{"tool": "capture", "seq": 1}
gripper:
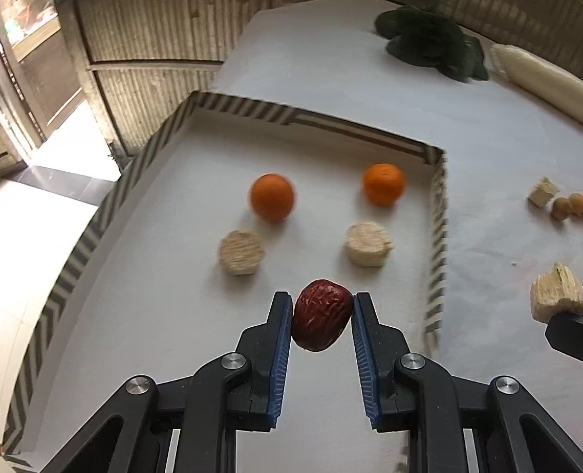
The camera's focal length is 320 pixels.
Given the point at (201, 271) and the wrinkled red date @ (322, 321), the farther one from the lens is the point at (201, 271).
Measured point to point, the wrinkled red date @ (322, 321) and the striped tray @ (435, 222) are 14.1 cm apart.
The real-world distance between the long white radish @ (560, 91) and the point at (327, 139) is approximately 41.7 cm.
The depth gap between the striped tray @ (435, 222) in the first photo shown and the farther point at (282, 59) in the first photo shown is 13.8 cm.
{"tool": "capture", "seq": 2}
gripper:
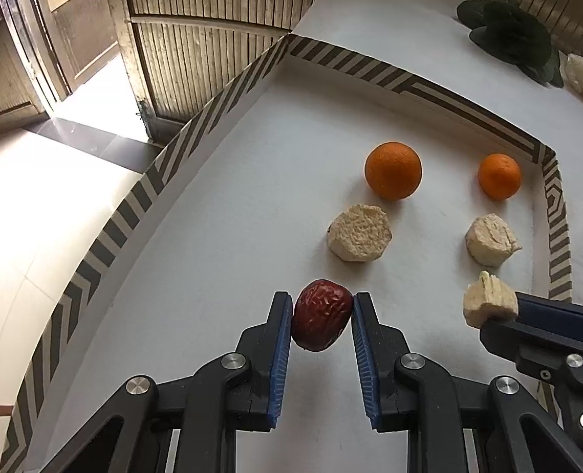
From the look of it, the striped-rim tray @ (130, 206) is 13.2 cm from the camera.
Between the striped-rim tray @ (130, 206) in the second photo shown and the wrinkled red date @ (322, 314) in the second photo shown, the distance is 9.7 cm.
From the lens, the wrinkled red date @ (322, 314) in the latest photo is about 11.1 cm away.
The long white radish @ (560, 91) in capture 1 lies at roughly 31.8 cm from the camera.
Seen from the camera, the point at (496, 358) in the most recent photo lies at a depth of 13.7 cm.
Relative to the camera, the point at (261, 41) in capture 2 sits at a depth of 67.9 cm.
